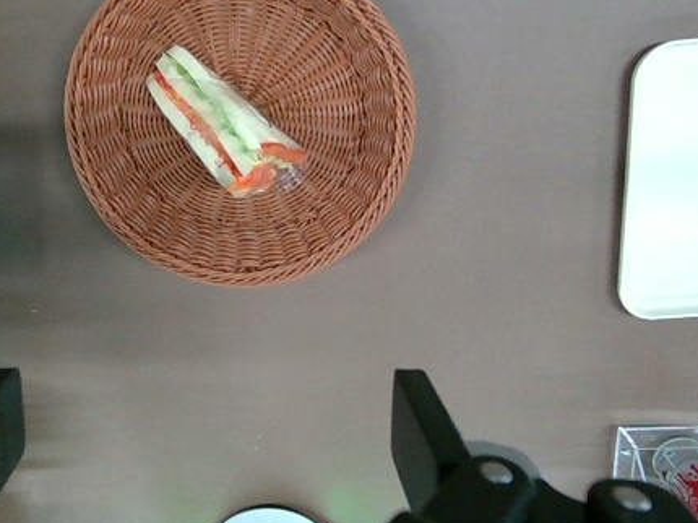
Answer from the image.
If a gripper can open just wide enough to grasp the round reddish-brown basket at (340, 39), can it open wide enough to grasp the sandwich?
yes

Suppose the lens faces north horizontally: is the sandwich more to the east or west of the image centre?
west

